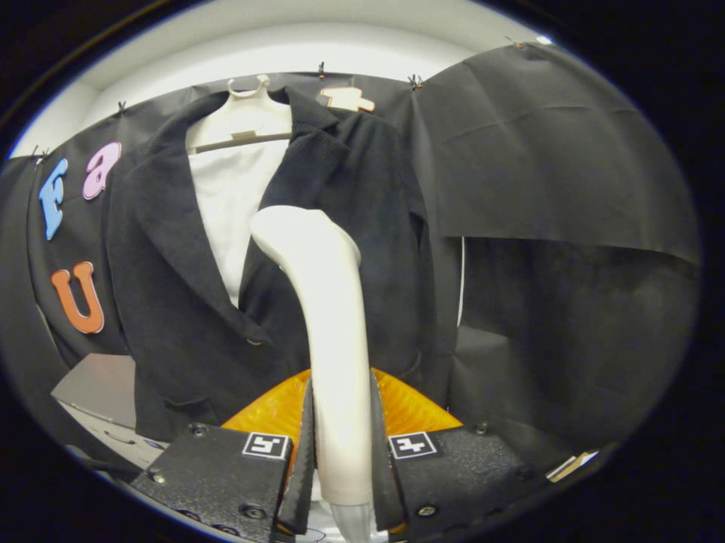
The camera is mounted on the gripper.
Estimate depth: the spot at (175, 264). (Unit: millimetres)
157 mm
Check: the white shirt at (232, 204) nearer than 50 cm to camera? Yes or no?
yes
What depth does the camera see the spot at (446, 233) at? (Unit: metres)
0.784 m
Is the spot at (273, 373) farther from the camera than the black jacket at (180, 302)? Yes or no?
yes
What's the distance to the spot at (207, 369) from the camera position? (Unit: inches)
7.5 in
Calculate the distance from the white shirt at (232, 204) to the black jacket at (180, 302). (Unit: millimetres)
121 mm
